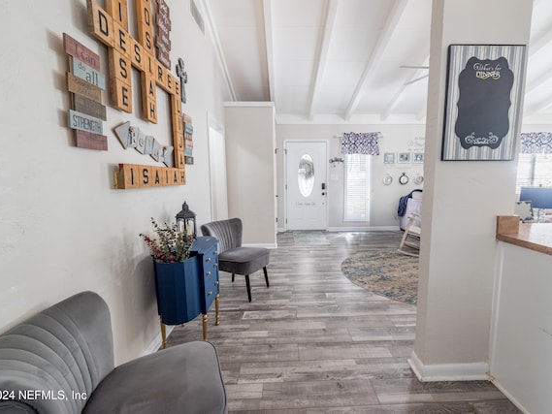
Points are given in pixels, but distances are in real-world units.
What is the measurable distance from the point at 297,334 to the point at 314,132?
443 cm

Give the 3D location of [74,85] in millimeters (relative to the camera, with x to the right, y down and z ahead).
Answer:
(-847, -513, 1110)

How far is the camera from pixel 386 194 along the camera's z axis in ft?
18.2

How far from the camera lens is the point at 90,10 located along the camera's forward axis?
3.93ft

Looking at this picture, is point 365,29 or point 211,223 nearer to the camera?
point 211,223

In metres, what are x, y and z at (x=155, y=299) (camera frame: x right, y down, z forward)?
(-0.89, 0.69, 1.94)

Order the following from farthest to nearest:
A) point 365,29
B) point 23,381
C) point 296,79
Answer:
point 296,79
point 365,29
point 23,381

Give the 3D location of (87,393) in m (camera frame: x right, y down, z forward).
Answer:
(-0.68, 0.68, 0.96)

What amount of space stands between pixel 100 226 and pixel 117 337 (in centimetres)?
66

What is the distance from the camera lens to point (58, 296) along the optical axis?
106 cm

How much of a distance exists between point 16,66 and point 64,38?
0.28 m

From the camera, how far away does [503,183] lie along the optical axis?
1381 mm

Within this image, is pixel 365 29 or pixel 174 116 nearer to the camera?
pixel 174 116

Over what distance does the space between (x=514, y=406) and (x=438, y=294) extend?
2.21ft

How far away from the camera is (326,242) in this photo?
4.68 m

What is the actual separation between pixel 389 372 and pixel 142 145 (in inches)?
85.7

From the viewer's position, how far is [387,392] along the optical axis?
143 cm

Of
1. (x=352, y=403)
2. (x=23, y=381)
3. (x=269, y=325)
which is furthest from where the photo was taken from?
(x=269, y=325)

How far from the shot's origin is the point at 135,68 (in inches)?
64.3

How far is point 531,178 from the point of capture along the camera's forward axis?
531cm

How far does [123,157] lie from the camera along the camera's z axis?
1502mm

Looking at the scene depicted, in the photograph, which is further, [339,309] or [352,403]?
[339,309]

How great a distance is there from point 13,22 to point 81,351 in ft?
3.77
